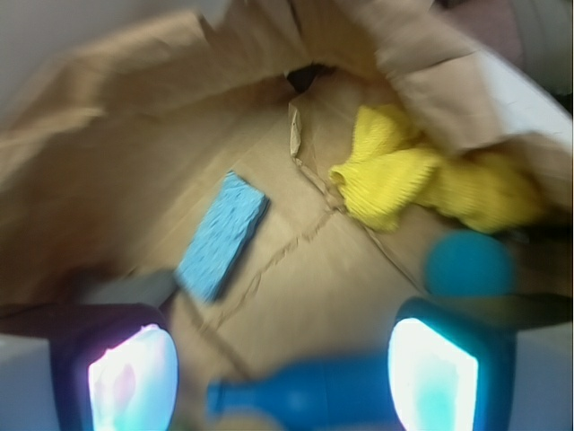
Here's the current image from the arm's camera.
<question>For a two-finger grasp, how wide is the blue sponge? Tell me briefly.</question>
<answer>Measured across, the blue sponge comes to 2.9 centimetres.</answer>
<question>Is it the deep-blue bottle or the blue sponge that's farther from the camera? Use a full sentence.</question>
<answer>Comparing the deep-blue bottle with the blue sponge, the object at greater depth is the blue sponge.</answer>
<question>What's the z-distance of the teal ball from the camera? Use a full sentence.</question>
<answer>The distance between the camera and the teal ball comes out to 13.3 centimetres.</answer>
